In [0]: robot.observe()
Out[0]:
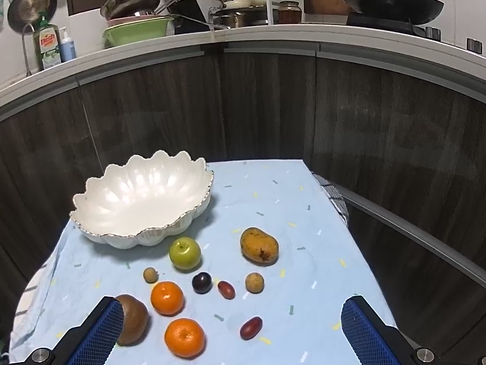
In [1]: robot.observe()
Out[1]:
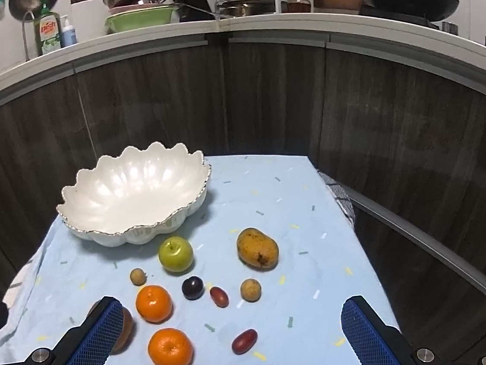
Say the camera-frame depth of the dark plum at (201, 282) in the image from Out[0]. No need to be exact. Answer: approximately 35 centimeters
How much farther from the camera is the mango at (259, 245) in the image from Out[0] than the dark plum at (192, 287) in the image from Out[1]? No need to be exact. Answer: 6 centimeters
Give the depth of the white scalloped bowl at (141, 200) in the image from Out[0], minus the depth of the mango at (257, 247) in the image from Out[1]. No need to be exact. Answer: 21 centimeters
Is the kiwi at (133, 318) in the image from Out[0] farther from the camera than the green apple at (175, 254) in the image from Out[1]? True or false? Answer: false
